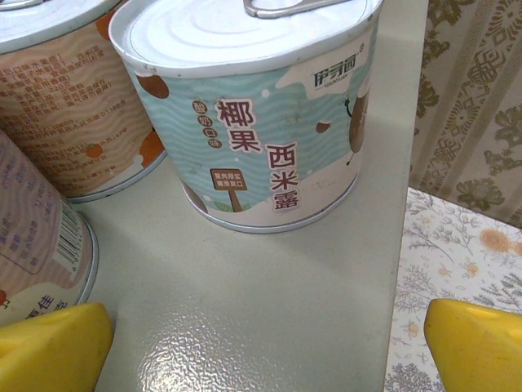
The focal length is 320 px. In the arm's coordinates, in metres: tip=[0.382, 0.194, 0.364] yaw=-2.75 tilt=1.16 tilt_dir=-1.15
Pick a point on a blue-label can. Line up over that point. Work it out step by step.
Blue-label can: pixel (253, 122)
Spot straight below the gripper: (267, 317)
Offset right in the image ≈ 0.001 m
Offset up in the image ≈ 0.029 m
Image right, in the arm's axes = (cos(yaw), sin(yaw)) = (cos(-2.75), sin(-2.75)) = (-0.924, -0.382)
Image up, in the arm's axes = (-sin(yaw), cos(yaw)) = (0.382, -0.924)
Move = offset right × image right + offset up × image up = 0.001 × (-0.924, -0.382) + 0.029 × (0.382, -0.924) = (0.010, -0.027) m
Goal = tip + move = (0.382, 0.194) + (0.010, -0.027) = (0.392, 0.167) m
Distance to move = √(0.010² + (-0.027)²) = 0.029 m
Lined up already (within 0.02 m)? 0.029 ≥ 0.02, so no
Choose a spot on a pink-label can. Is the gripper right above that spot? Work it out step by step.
Pink-label can: pixel (33, 236)
Spot straight below the gripper: (267, 317)
Offset right in the image ≈ -0.059 m
Offset up in the image ≈ 0.014 m
Image right, in the arm's axes = (cos(yaw), sin(yaw)) = (cos(-2.75), sin(-2.75)) = (-0.924, -0.382)
Image up, in the arm's axes = (-sin(yaw), cos(yaw)) = (0.382, -0.924)
Move = offset right × image right + offset up × image up = -0.059 × (-0.924, -0.382) + 0.014 × (0.382, -0.924) = (0.060, 0.010) m
Goal = tip + move = (0.382, 0.194) + (0.060, 0.010) = (0.442, 0.204) m
Distance to move = √(0.060² + 0.010²) = 0.061 m
Lined up (within 0.02 m)? 0.061 ≥ 0.02, so no
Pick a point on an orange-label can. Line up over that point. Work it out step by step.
Orange-label can: pixel (73, 113)
Spot straight below the gripper: (267, 317)
Offset right in the image ≈ -0.059 m
Offset up in the image ≈ 0.055 m
Image right, in the arm's axes = (cos(yaw), sin(yaw)) = (cos(-2.75), sin(-2.75)) = (-0.924, -0.382)
Image up, in the arm's axes = (-sin(yaw), cos(yaw)) = (0.382, -0.924)
Move = offset right × image right + offset up × image up = -0.059 × (-0.924, -0.382) + 0.055 × (0.382, -0.924) = (0.076, -0.028) m
Goal = tip + move = (0.382, 0.194) + (0.076, -0.028) = (0.458, 0.166) m
Distance to move = √(0.076² + (-0.028)²) = 0.081 m
Lined up already (within 0.02 m)? 0.081 ≥ 0.02, so no
